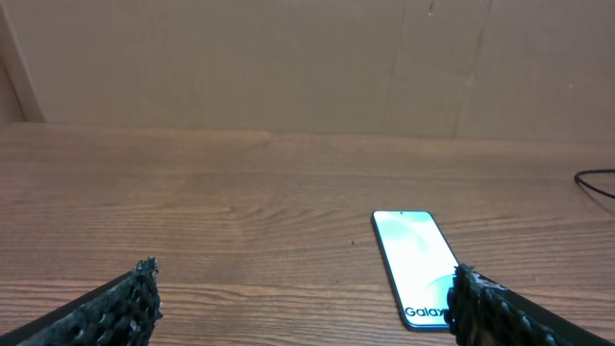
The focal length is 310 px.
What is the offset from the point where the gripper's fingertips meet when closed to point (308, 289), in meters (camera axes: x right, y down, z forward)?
(0.001, 0.076, 0.200)

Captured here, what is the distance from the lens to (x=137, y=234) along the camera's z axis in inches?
13.80

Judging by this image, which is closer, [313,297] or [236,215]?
[313,297]

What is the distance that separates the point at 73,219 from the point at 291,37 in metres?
0.418

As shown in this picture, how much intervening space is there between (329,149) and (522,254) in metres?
0.321

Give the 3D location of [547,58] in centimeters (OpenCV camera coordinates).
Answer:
(43.1, -20.9, 55.8)

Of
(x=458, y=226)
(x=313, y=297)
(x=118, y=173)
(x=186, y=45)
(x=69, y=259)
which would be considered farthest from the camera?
(x=186, y=45)

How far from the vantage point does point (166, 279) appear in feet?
0.978

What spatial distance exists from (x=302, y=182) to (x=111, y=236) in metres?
0.246

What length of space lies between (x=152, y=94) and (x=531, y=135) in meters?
0.751

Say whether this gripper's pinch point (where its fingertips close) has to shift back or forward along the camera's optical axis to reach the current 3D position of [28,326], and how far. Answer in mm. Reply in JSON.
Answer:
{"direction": "back", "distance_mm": 35}

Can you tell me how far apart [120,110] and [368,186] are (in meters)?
0.490

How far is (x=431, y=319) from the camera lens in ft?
0.873

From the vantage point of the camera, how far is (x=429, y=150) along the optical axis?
1.865ft

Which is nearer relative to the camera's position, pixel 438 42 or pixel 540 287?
pixel 540 287

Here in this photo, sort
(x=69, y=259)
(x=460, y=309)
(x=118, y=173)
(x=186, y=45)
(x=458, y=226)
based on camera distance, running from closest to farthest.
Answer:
(x=460, y=309) → (x=69, y=259) → (x=458, y=226) → (x=118, y=173) → (x=186, y=45)

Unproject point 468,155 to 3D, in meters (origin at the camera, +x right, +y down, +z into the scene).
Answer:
(0.288, -0.033, 0.559)

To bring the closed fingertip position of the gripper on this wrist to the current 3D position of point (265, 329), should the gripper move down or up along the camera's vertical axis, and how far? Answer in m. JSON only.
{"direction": "down", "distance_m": 0.096}

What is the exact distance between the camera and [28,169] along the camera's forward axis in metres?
0.458

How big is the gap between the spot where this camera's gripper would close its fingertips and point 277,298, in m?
0.208

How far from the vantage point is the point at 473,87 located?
1.910 feet

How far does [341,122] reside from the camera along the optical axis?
61.3 centimetres

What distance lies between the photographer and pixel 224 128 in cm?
61.5

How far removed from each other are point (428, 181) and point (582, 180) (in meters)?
0.259

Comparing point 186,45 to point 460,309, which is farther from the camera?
point 186,45

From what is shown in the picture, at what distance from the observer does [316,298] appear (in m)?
0.287

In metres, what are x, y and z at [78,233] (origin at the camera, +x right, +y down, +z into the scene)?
(-0.259, 0.067, 0.348)
